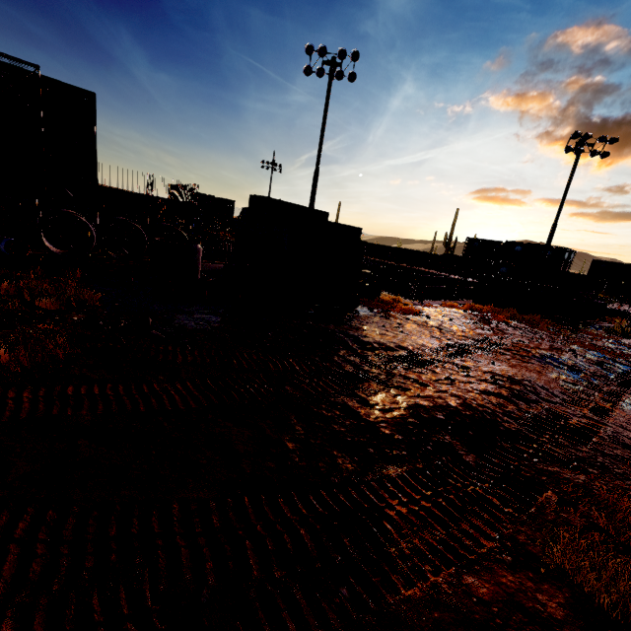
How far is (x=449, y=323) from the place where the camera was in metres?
11.5

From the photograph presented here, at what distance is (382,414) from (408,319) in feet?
23.0

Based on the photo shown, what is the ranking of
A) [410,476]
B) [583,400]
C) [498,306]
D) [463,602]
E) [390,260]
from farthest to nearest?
[390,260], [498,306], [583,400], [410,476], [463,602]

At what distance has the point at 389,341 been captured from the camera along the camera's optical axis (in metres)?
7.68

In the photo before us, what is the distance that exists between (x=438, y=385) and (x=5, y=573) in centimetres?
549

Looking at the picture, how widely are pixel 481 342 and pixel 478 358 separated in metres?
1.63

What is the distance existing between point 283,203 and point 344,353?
8307 mm

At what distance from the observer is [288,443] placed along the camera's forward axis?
3648 mm

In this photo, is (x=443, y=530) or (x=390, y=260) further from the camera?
(x=390, y=260)

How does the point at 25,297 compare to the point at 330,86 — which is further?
the point at 330,86

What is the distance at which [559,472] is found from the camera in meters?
3.87

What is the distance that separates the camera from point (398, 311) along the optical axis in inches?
457

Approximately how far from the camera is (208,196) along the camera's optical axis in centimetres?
4422

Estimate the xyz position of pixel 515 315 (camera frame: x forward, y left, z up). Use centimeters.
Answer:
(1507, -954, -2)

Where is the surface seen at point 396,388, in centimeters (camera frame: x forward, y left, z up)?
(549, -141, -128)

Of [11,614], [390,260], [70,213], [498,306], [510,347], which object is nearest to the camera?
[11,614]

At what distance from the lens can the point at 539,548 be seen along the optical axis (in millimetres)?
2904

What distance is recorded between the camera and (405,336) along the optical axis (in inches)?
340

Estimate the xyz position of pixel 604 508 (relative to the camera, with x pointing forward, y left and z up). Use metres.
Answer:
(3.39, -3.11, -2.07)

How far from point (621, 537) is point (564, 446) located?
155cm

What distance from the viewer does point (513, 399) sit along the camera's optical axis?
5473mm

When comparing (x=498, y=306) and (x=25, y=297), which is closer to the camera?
(x=25, y=297)

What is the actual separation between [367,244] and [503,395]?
47.3m
